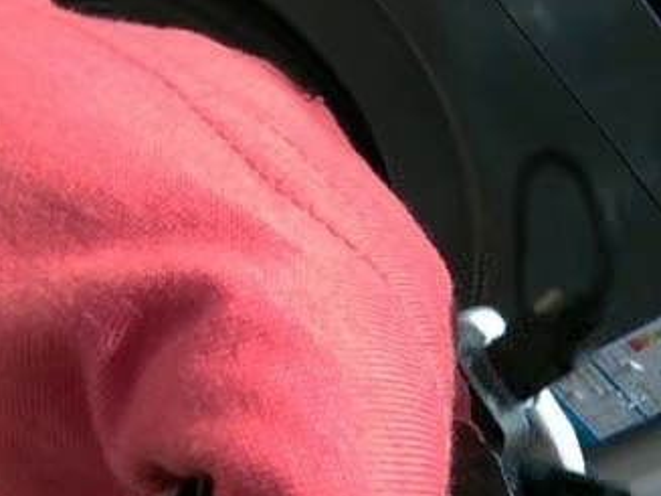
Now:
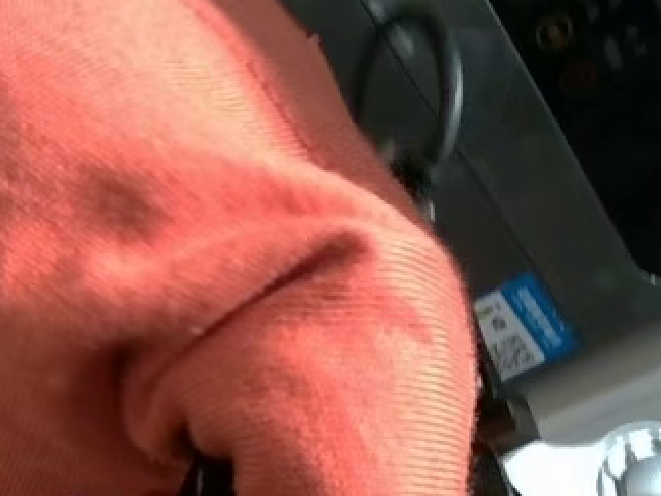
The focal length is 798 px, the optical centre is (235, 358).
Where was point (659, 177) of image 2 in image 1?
out of view
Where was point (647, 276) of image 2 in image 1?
out of view
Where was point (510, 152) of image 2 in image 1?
out of view
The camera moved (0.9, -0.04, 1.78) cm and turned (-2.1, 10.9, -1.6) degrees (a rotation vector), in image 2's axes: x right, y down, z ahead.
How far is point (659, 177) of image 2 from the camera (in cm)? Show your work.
In image 1: out of view, so can't triangulate
Depth ~ 36.9 cm
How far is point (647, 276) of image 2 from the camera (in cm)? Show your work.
In image 1: out of view, so can't triangulate
Depth ~ 40.9 cm
